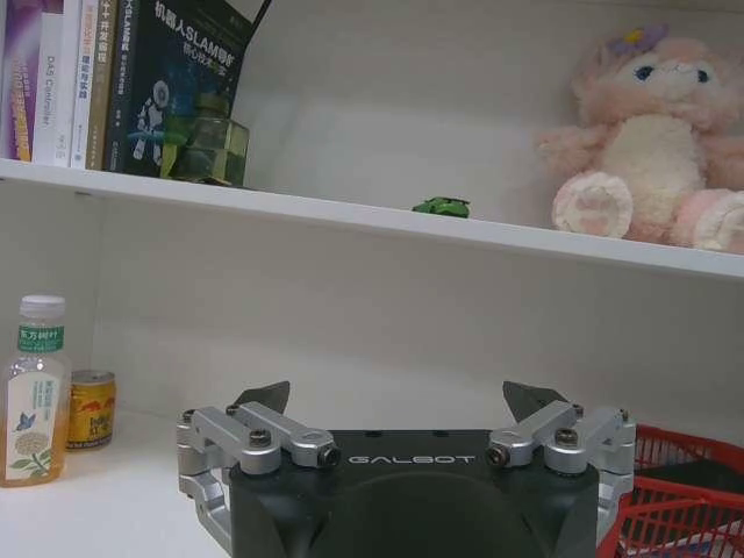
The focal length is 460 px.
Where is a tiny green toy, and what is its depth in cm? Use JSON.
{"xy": [441, 207], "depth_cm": 45.2}
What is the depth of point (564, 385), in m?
0.634
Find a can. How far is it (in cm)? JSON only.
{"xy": [92, 408], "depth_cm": 56.7}
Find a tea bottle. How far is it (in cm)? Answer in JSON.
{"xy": [29, 388], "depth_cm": 47.6}
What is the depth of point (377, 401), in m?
0.667
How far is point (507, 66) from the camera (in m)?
0.612
